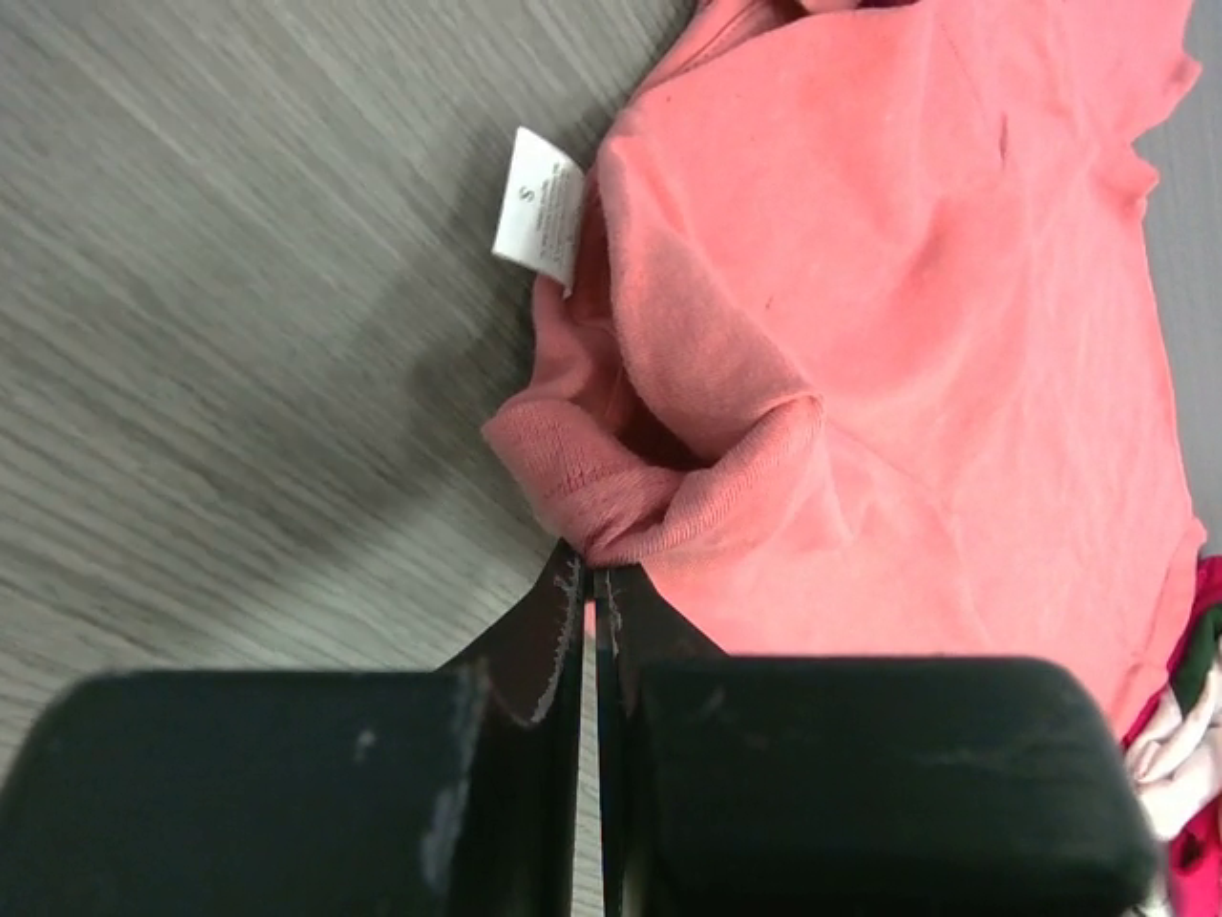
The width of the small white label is 2 centimeters.
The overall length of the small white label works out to 3 centimeters.
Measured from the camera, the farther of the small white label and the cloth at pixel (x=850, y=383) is the cloth.
